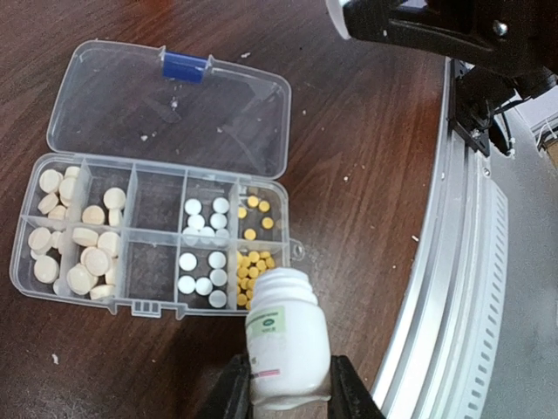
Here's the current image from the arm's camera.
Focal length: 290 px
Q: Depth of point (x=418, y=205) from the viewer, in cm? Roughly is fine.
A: 21
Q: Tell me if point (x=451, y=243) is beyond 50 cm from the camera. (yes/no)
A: no
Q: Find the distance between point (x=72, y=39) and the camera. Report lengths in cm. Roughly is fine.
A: 14
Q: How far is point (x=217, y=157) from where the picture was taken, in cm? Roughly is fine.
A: 16
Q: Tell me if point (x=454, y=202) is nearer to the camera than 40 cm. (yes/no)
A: yes
